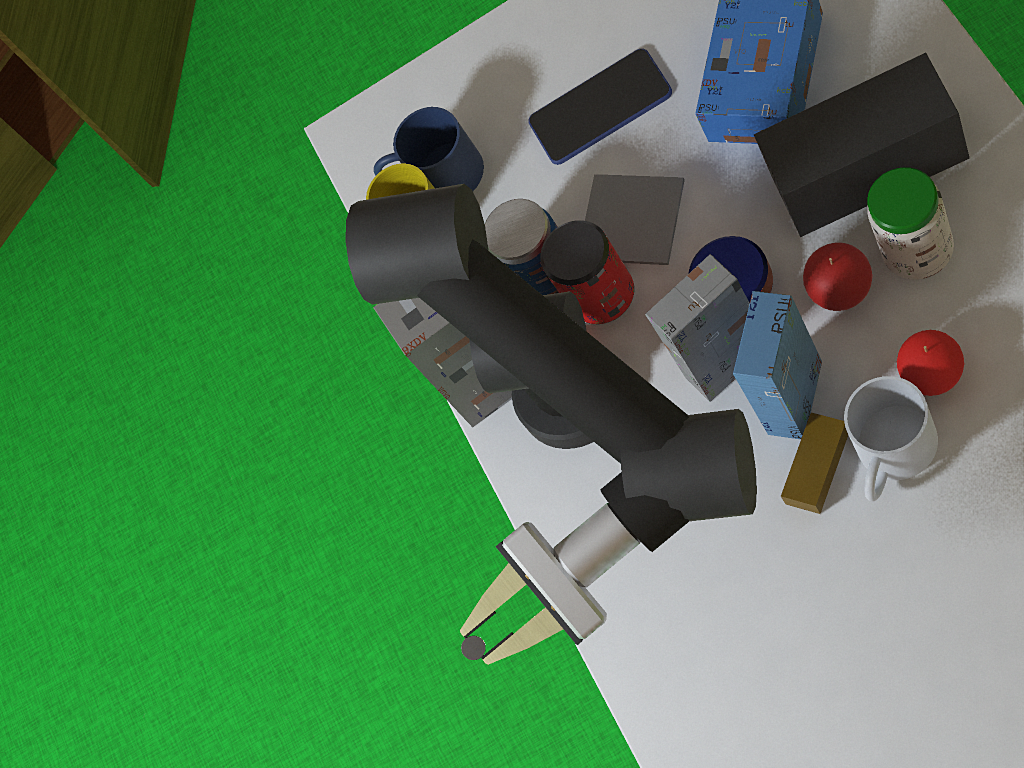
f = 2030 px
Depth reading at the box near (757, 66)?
7.1 feet
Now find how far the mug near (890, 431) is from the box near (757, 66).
1.4 feet
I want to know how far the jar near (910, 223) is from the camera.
6.5 feet
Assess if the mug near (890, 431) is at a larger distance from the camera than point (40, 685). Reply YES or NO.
NO
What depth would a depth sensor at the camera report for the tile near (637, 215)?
7.2 feet
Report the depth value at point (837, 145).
6.8 feet
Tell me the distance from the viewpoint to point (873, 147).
6.7 feet
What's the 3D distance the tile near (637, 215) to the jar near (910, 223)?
1.1 feet
